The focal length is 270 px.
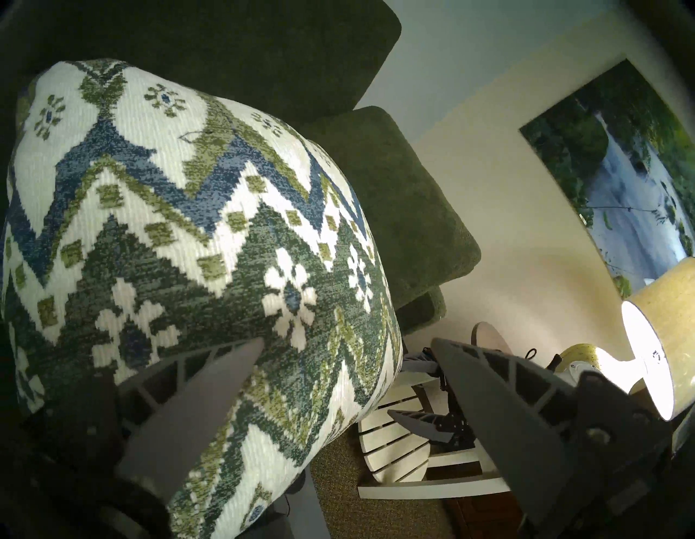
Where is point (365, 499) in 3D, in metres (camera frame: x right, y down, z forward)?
(0.074, 0.893, 0.913)

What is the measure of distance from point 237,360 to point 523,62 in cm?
187.6

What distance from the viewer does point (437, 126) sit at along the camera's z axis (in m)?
1.51

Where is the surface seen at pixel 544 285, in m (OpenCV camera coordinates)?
(0.955, 0.070, 1.180)

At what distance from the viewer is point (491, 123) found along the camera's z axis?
1318mm

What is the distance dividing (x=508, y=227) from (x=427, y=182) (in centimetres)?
99.2

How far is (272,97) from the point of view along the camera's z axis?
538mm

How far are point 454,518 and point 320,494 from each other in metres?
0.91

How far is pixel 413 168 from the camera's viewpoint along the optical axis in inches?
21.92

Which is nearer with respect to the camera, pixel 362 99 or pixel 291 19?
pixel 291 19

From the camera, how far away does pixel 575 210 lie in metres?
1.09

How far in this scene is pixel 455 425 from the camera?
12.09 inches

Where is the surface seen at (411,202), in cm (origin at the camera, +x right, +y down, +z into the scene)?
(12.9, -13.6, 52.0)

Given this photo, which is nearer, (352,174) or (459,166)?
(352,174)

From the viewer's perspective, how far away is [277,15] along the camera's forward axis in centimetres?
41.4

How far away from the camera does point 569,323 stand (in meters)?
1.10

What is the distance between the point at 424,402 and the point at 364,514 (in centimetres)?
63.6

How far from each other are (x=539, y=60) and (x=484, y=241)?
1.05 meters

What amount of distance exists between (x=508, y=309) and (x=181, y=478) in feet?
4.96

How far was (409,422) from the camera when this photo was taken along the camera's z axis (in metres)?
0.32

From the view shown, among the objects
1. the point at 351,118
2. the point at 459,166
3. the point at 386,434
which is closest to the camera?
the point at 351,118

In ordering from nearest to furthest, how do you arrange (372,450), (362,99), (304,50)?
(304,50)
(372,450)
(362,99)

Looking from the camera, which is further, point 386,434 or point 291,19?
point 386,434
